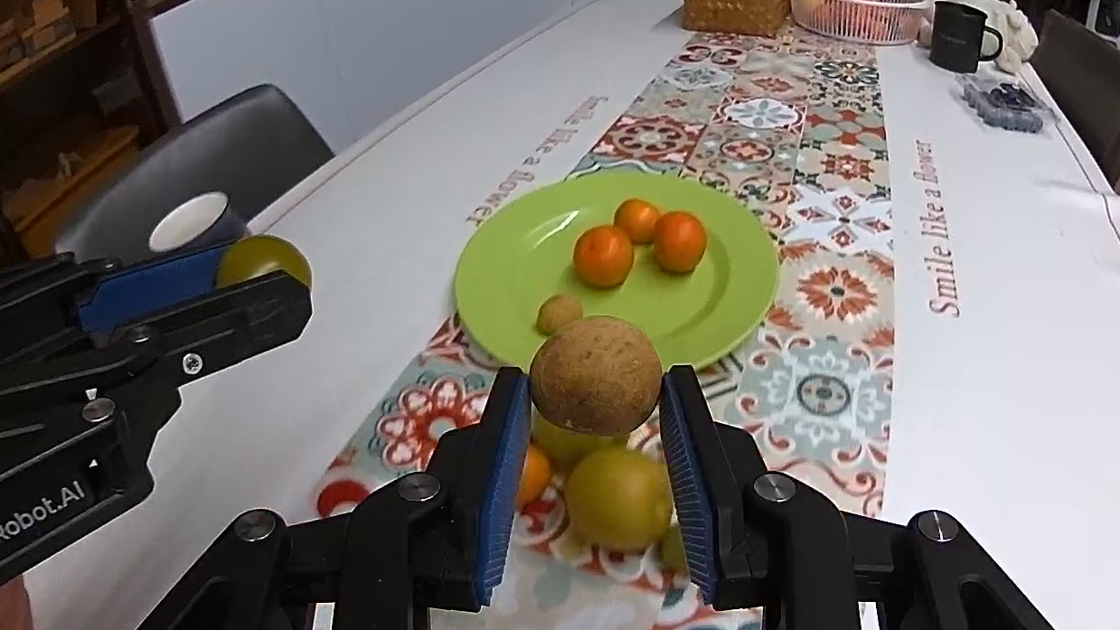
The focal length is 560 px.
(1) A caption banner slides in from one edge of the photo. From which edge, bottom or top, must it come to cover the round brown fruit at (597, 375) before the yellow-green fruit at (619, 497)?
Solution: Top
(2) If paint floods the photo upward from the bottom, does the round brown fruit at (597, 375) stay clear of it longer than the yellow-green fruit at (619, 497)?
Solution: Yes
